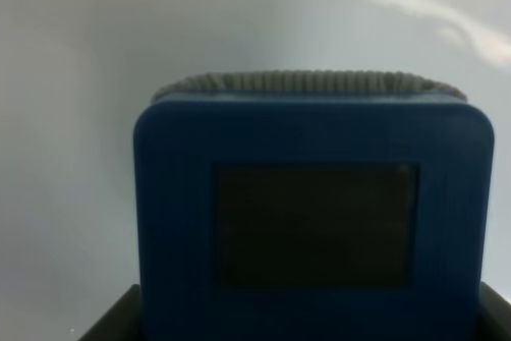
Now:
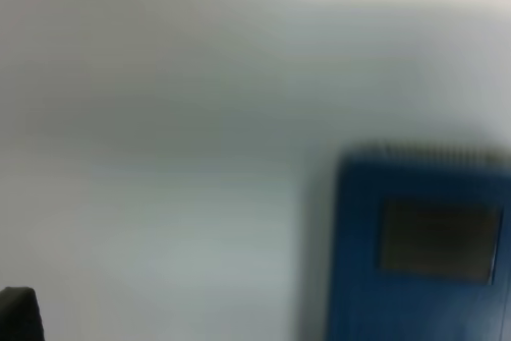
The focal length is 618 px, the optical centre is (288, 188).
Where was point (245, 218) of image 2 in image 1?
out of view
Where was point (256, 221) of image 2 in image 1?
out of view
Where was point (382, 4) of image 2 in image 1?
out of view
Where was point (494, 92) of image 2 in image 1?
out of view
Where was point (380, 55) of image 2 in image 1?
out of view
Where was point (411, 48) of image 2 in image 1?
out of view
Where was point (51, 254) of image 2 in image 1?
out of view
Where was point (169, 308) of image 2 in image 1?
out of view
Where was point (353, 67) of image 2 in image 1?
out of view
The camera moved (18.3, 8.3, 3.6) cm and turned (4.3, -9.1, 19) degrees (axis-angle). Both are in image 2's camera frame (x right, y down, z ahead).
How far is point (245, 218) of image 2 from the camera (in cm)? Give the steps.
Same point in image 1: out of view, so can't triangulate
Estimated depth: about 19.9 cm
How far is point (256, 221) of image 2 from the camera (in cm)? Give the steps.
Same point in image 1: out of view, so can't triangulate
Estimated depth: about 20.0 cm
